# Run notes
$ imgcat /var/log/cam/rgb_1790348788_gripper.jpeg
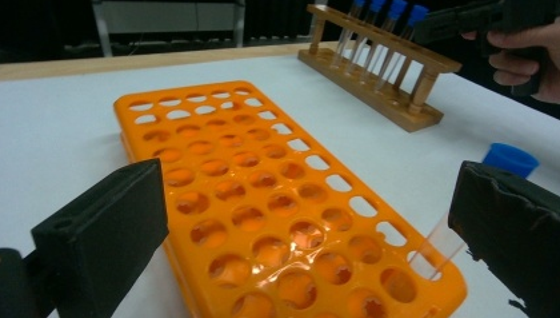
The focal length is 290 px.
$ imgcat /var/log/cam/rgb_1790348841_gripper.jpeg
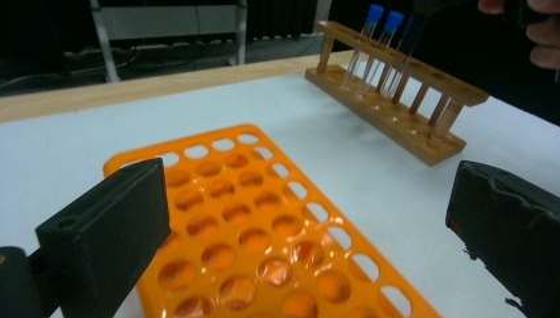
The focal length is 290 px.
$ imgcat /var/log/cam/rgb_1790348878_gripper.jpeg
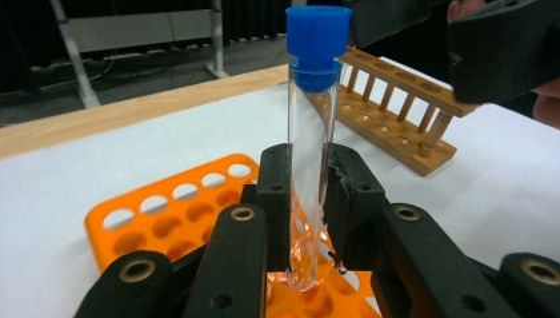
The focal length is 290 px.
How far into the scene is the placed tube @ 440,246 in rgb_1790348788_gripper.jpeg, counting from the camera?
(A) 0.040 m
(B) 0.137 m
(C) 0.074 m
(B) 0.137 m

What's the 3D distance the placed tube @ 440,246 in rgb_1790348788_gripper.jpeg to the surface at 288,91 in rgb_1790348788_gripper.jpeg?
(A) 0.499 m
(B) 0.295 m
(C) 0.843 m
(B) 0.295 m

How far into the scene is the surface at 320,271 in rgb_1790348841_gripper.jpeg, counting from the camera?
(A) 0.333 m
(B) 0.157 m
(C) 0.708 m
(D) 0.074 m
(B) 0.157 m

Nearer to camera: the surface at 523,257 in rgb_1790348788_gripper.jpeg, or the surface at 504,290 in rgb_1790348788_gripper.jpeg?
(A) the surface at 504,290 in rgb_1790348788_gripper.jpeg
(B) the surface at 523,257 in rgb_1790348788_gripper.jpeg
(B) the surface at 523,257 in rgb_1790348788_gripper.jpeg

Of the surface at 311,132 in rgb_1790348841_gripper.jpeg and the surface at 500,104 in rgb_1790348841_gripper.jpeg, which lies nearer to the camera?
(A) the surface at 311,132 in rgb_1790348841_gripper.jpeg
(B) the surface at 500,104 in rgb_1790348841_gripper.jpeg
(A) the surface at 311,132 in rgb_1790348841_gripper.jpeg

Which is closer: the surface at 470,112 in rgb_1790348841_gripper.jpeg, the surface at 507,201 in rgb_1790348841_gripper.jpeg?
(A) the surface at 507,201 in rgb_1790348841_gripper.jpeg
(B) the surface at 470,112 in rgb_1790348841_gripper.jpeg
(A) the surface at 507,201 in rgb_1790348841_gripper.jpeg

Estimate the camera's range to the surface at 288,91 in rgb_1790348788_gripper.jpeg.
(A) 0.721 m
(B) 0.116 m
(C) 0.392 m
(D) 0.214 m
(C) 0.392 m

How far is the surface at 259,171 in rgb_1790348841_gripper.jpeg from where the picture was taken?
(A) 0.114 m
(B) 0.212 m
(B) 0.212 m

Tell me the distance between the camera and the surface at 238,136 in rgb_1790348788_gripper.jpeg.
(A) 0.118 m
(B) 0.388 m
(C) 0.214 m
(C) 0.214 m

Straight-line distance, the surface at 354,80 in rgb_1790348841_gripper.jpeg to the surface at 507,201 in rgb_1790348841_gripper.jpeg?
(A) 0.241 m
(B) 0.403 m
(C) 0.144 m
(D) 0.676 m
(B) 0.403 m

